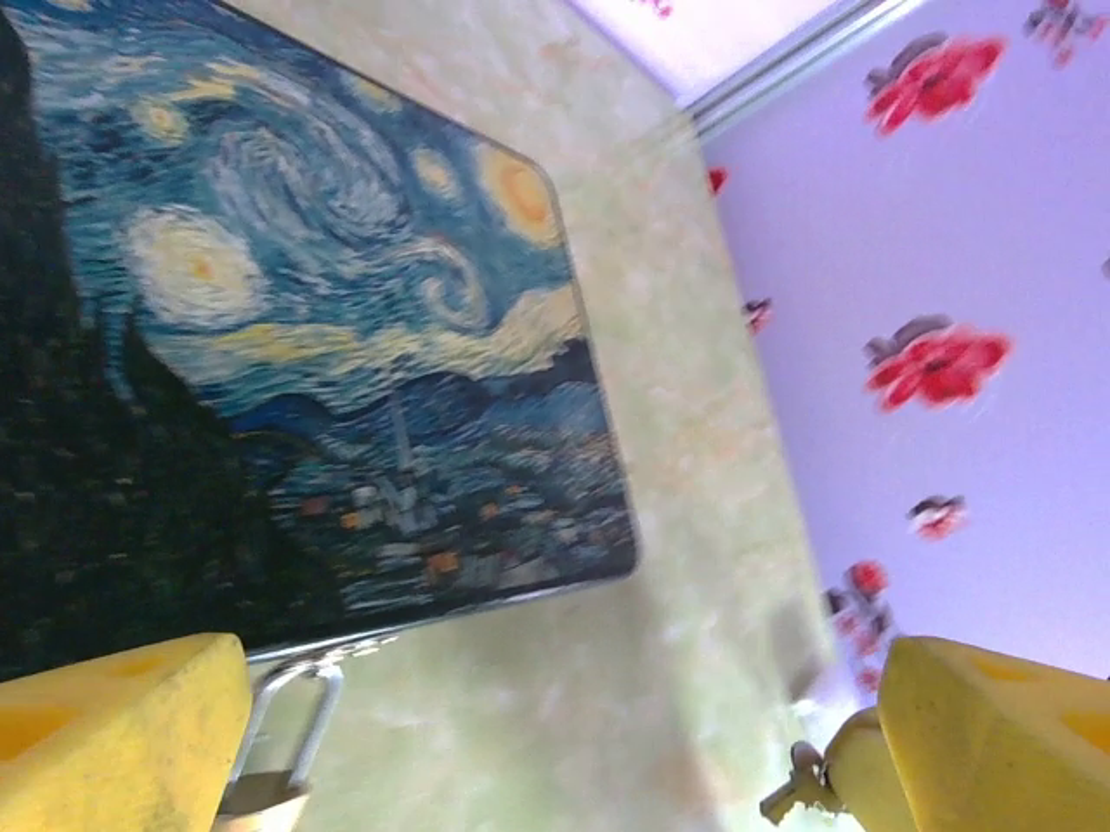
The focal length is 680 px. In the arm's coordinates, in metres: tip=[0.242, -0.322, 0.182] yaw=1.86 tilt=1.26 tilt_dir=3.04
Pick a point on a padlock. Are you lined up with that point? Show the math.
Padlock: pixel (287, 747)
Going straight down, the gripper lands at: (264, 691)
Error right in the picture ~ 0.055 m
Error up in the picture ~ -0.001 m
Picture right, in the arm's axes = (cos(yaw), sin(yaw)) = (cos(1.86), sin(1.86)) = (-0.285, 0.958)
Picture up, in the arm's axes = (-sin(yaw), cos(yaw)) = (-0.958, -0.285)
Move = error right * picture right + error up * picture up = 0.055 * (-0.285, 0.958) + (-0.001) * (-0.958, -0.285) = (-0.015, 0.053) m
Goal = tip + move = (0.242, -0.322) + (-0.015, 0.053) = (0.227, -0.269) m
Length of the move = sqrt((-0.015)**2 + 0.053**2) = 0.055 m
Lined up (within 0.02 m)? 0.055 >= 0.02, so no
